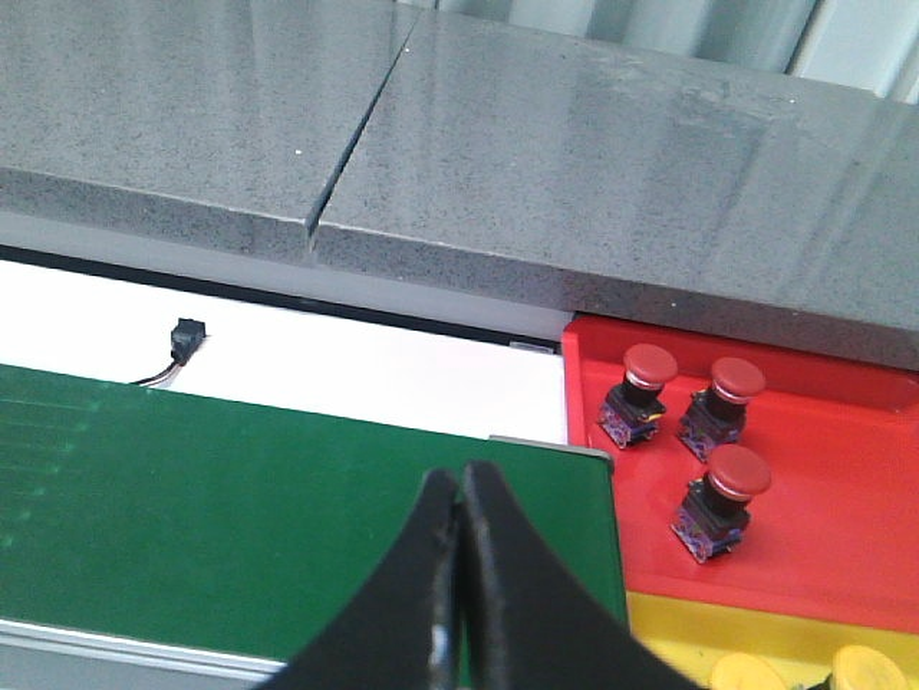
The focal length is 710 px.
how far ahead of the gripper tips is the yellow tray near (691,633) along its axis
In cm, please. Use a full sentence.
The axial distance from the jaws to the yellow tray near (691,633) is 23.2 centimetres.
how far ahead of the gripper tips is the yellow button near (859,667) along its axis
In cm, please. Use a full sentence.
The axial distance from the jaws to the yellow button near (859,667) is 16.9 centimetres.
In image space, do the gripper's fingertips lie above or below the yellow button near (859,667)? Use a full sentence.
The gripper's fingertips appear above the yellow button near (859,667) in the image.
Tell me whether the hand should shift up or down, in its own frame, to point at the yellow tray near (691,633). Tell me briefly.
Move down.
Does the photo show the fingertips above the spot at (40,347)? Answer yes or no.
No.
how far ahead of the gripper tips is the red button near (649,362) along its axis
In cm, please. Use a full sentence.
The axial distance from the jaws to the red button near (649,362) is 36.0 centimetres.
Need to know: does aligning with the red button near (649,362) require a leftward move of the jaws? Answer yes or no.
no
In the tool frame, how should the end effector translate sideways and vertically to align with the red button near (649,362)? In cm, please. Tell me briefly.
Go 13.1 centimetres to the right and 12.6 centimetres down.
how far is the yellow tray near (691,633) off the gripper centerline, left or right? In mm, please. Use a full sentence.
The sideways correction needed to align the end effector with the yellow tray near (691,633) is 134 millimetres to the right.
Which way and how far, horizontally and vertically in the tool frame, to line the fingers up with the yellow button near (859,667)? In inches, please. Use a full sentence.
The gripper should go 7.5 inches to the right and 8.0 inches down.
